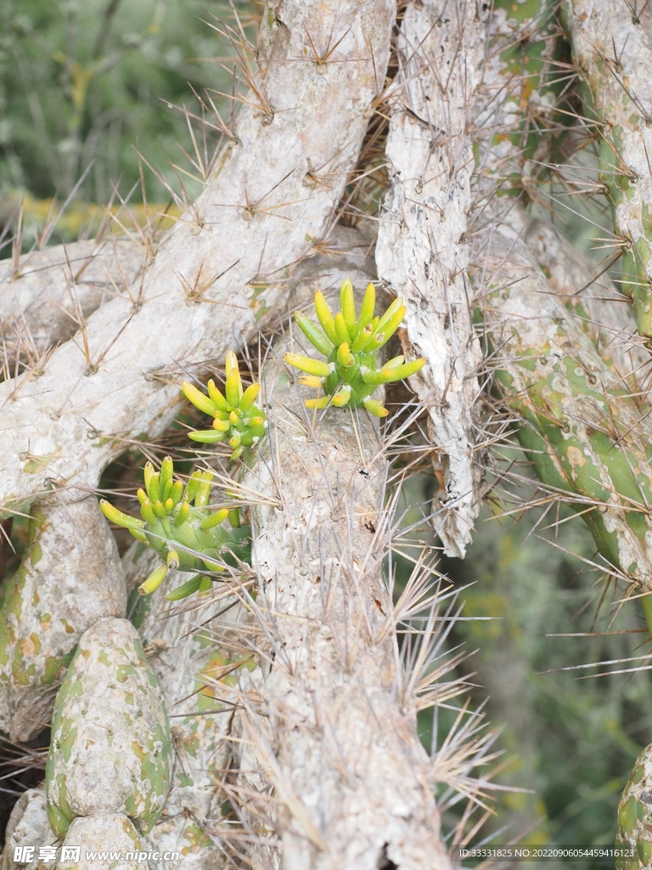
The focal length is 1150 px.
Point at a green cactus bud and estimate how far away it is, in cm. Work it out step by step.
Pixel: (186, 528)
Opposite edges: (101, 504), (249, 545)
Span in pixels = sqrt((249 - 101)^2 + (545 - 504)^2) = 154 px
True span ≈ 6.7 cm
Depth = focal length * true span / span in pixels = 1150 * 6.7 / 154 = 50.0 cm
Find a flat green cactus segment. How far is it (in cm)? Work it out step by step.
Pixel: (109, 733)
Opposite edges: (106, 811), (115, 618)
Span in pixels = sqrt((115 - 106)^2 + (811 - 618)^2) = 193 px
True span ≈ 8.6 cm
Depth = focal length * true span / span in pixels = 1150 * 8.6 / 193 = 51.2 cm
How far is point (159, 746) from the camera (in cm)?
52.1
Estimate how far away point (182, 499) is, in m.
0.512
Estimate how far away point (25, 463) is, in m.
0.524
